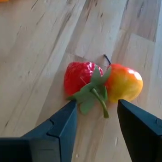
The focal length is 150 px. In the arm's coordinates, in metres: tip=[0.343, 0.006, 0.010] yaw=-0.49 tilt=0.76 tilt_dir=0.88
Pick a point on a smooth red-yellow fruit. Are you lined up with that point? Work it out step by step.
Smooth red-yellow fruit: pixel (124, 83)
Spot straight below the gripper: (94, 108)
Offset right in the picture ≈ 0.018 m
Offset up in the picture ≈ 0.017 m
Picture right, in the arm's axes = (cos(yaw), sin(yaw)) = (cos(-0.49), sin(-0.49)) = (0.882, -0.471)
Picture up, in the arm's axes = (-sin(yaw), cos(yaw)) = (0.471, 0.882)
Move = offset right × picture right + offset up × picture up = 0.018 × (0.882, -0.471) + 0.017 × (0.471, 0.882) = (0.024, 0.007) m
Goal = tip + move = (0.343, 0.006) + (0.024, 0.007) = (0.367, 0.013) m
Length of the move = √(0.024² + 0.007²) = 0.025 m
Lined up (within 0.02 m)? 0.025 ≥ 0.02, so no
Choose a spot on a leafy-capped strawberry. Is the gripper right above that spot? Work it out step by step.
Leafy-capped strawberry: pixel (79, 77)
Spot straight below the gripper: (94, 108)
Offset right in the picture ≈ -0.016 m
Offset up in the picture ≈ 0.020 m
Picture right, in the arm's axes = (cos(yaw), sin(yaw)) = (cos(-0.49), sin(-0.49)) = (0.882, -0.471)
Picture up, in the arm's axes = (-sin(yaw), cos(yaw)) = (0.471, 0.882)
Move = offset right × picture right + offset up × picture up = -0.016 × (0.882, -0.471) + 0.020 × (0.471, 0.882) = (-0.005, 0.025) m
Goal = tip + move = (0.343, 0.006) + (-0.005, 0.025) = (0.338, 0.031) m
Length of the move = √((-0.005)² + 0.025²) = 0.025 m
Lined up (within 0.02 m)? 0.025 ≥ 0.02, so no
